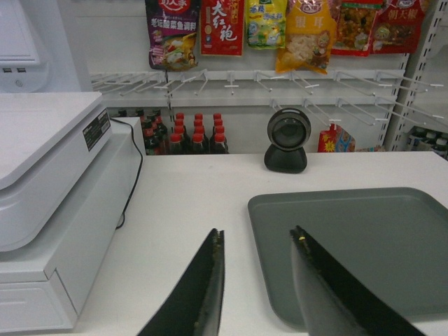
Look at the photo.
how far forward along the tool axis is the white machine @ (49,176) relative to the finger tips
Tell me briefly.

7 in more.

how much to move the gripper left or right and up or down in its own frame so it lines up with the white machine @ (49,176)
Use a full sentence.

The gripper should go 8 in to the left and 3 in down.

